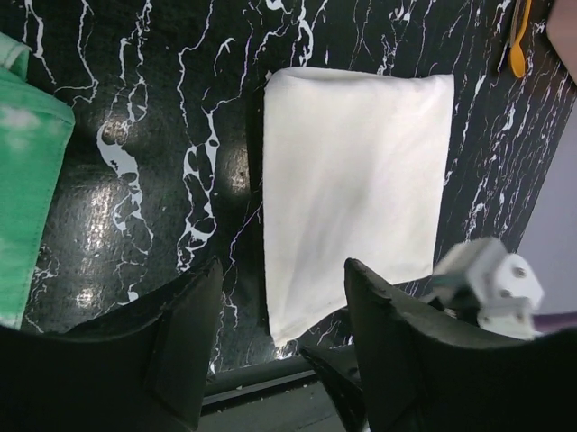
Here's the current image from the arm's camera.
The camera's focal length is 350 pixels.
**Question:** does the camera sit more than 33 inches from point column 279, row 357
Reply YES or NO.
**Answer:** NO

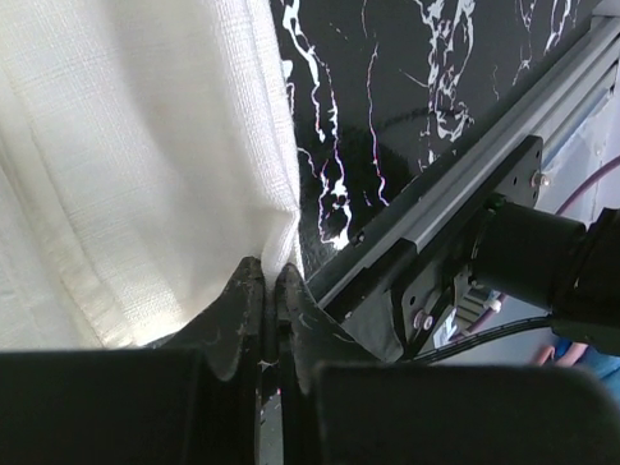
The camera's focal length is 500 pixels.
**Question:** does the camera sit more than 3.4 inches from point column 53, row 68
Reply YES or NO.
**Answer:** YES

